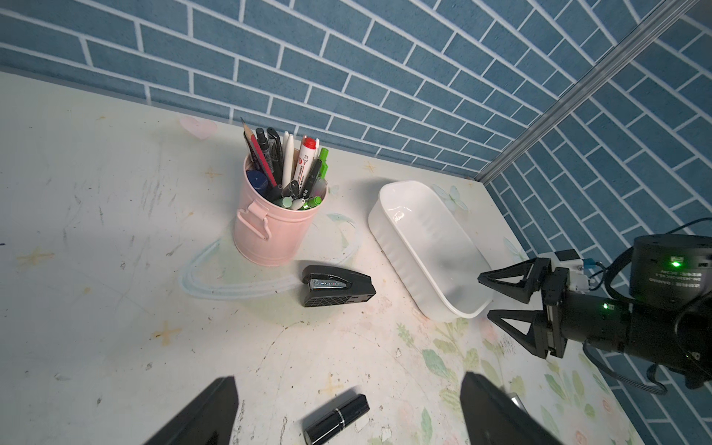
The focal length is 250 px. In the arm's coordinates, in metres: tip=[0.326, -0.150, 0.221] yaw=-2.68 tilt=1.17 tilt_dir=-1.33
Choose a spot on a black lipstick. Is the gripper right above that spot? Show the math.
Black lipstick: at (335, 418)
Spot straight below the gripper: (250, 416)
Gap right in the image ~ 0.086 m
Gap up in the image ~ 0.000 m
Image right, in the arm's axes = (cos(yaw), sin(yaw)) = (cos(-2.68), sin(-2.68)) = (-0.895, -0.445)
Image up, in the arm's axes = (-sin(yaw), cos(yaw)) = (0.445, -0.895)
Move = gap right * image right + gap up * image up = 0.086 * (-0.895, -0.445) + 0.000 * (0.445, -0.895) = (-0.077, -0.038) m
New position = tip + move = (0.326, -0.150) + (-0.077, -0.038) = (0.249, -0.188) m
Length of the move = sqrt((-0.077)**2 + (-0.038)**2) = 0.086 m
Lined up (within 0.02 m)? 0.086 >= 0.02, so no
